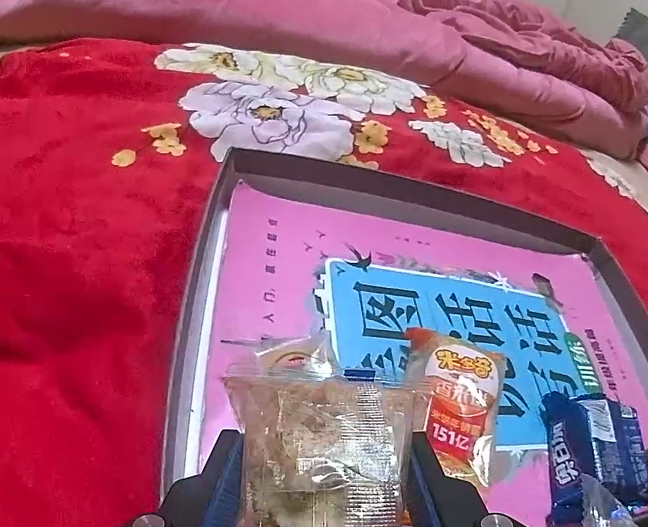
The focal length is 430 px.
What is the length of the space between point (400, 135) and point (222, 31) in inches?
11.87

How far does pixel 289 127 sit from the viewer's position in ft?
1.143

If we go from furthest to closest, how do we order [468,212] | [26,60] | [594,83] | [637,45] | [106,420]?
[637,45] > [594,83] > [26,60] > [468,212] > [106,420]

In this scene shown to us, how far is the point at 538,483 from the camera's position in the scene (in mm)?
167

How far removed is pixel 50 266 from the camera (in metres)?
0.182

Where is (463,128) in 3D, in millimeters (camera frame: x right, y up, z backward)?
(154, 154, -453)

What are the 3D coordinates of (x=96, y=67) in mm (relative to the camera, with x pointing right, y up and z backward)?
(-227, 208, -365)

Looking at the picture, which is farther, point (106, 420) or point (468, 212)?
point (468, 212)

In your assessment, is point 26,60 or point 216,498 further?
point 26,60

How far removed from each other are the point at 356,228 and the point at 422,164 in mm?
123

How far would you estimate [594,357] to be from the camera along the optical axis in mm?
246

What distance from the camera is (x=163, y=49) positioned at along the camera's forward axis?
1.446 feet

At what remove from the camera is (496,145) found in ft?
1.489

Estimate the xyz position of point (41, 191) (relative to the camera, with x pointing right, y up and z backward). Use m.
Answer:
(-0.172, 0.051, -0.223)

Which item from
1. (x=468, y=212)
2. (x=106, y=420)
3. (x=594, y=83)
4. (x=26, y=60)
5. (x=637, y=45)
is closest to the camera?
(x=106, y=420)

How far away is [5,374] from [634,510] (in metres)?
0.307

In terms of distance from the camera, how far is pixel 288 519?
85 millimetres

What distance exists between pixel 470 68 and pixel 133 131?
0.524 m

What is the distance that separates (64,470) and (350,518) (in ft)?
0.354

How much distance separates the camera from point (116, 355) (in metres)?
0.166

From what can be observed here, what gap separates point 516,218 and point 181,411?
27.1 centimetres

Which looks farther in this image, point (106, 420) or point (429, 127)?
point (429, 127)

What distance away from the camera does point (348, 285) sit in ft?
0.767
